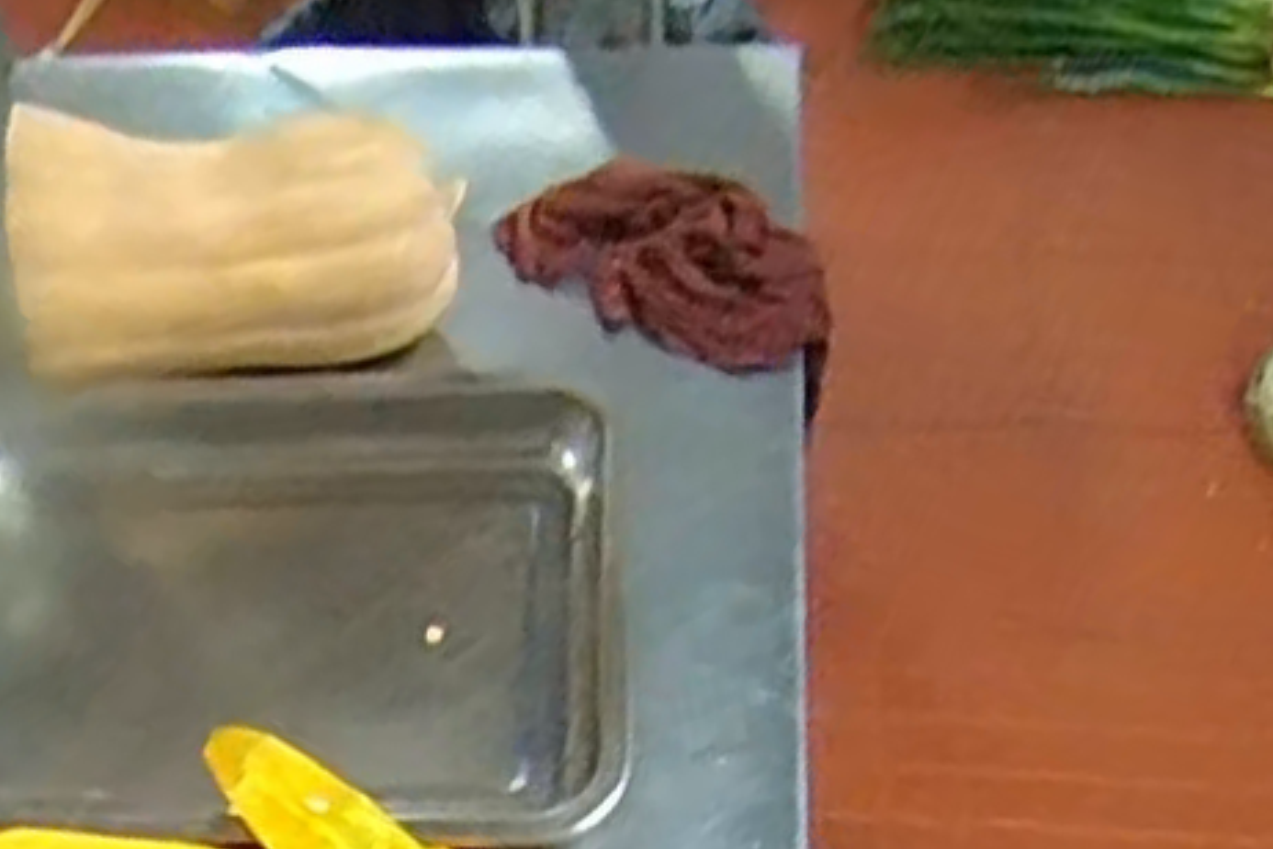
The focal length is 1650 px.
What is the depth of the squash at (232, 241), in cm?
80.6
